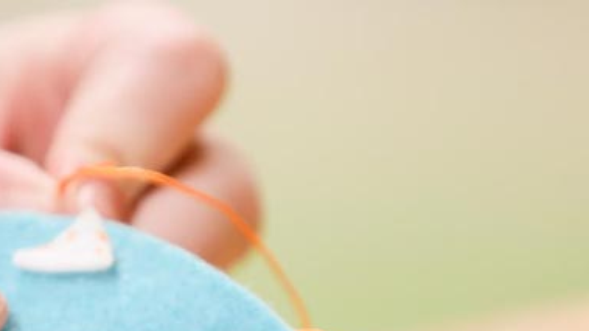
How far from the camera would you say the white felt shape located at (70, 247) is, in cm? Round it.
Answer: 27cm.
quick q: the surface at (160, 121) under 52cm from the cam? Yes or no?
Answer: yes
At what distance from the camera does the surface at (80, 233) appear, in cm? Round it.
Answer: Its depth is about 27cm.
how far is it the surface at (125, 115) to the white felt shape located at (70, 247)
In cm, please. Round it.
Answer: Best guess: 6cm.
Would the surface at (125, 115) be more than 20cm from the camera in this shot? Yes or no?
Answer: yes
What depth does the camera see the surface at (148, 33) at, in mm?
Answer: About 345mm.
